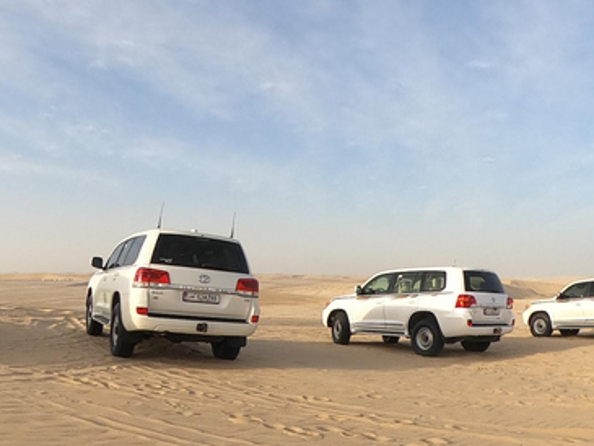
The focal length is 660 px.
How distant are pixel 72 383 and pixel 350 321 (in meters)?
7.64

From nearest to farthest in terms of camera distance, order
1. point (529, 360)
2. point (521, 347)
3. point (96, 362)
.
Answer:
point (96, 362), point (529, 360), point (521, 347)

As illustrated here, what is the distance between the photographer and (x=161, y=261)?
9827 mm

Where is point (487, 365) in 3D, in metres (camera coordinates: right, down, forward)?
(3.52, 2.64, 11.71)

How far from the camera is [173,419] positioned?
21.3 ft

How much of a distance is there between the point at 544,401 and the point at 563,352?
584cm

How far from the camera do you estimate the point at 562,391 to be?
901cm

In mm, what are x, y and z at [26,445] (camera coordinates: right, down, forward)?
(-2095, 1755, 5297)

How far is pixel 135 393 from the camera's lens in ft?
25.4

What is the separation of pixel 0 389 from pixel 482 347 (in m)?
9.64

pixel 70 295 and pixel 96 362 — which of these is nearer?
pixel 96 362

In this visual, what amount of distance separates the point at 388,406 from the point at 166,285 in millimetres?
3787

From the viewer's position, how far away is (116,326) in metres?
10.4

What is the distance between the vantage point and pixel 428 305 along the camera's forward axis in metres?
13.0

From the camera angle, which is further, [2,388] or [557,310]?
[557,310]

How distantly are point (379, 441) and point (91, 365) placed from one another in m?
5.12

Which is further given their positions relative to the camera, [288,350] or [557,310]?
[557,310]

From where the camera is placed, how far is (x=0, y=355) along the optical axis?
32.5 ft

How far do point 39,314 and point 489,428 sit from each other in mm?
12798

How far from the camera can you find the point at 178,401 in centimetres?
738

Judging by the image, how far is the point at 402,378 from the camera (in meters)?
9.94

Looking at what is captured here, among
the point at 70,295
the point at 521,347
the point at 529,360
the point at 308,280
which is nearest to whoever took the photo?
the point at 529,360

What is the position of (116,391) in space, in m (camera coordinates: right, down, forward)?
(-2.06, 1.97, 7.76)
